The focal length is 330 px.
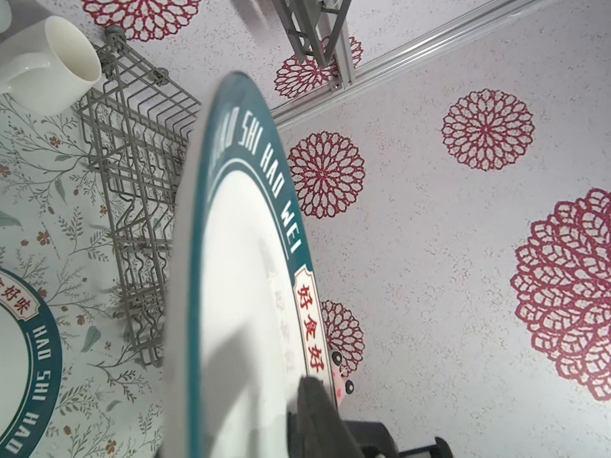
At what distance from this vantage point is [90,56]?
1.247 ft

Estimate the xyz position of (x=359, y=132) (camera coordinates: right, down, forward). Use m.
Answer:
(0.124, -0.223, 0.818)

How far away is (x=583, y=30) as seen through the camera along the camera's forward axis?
0.722 m

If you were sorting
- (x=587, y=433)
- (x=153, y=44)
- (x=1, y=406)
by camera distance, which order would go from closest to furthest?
(x=1, y=406), (x=153, y=44), (x=587, y=433)

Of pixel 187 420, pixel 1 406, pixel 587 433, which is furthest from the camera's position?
pixel 587 433

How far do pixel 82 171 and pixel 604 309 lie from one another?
36.07 inches

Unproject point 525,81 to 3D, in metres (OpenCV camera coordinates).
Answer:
(0.454, -0.292, 0.741)

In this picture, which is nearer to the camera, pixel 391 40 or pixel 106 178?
pixel 106 178

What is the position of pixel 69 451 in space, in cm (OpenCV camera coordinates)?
(-23.5, 20.7, 31.6)

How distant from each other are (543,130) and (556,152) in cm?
4.9

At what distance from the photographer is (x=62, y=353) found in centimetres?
33.1

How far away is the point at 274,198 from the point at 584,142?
31.66 inches

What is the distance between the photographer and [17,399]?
277 mm

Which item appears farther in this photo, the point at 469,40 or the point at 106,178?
the point at 469,40

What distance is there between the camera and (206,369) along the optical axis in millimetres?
83

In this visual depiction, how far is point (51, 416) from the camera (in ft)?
1.010

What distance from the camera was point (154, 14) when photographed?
444 millimetres

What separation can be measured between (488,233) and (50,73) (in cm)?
79.6

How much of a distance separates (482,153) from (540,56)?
8.50 inches

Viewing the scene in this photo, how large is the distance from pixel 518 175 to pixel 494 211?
82 mm

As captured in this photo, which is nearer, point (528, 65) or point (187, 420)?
point (187, 420)

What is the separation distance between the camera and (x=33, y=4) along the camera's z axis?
361 mm

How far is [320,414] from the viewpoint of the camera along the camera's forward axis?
0.082 metres
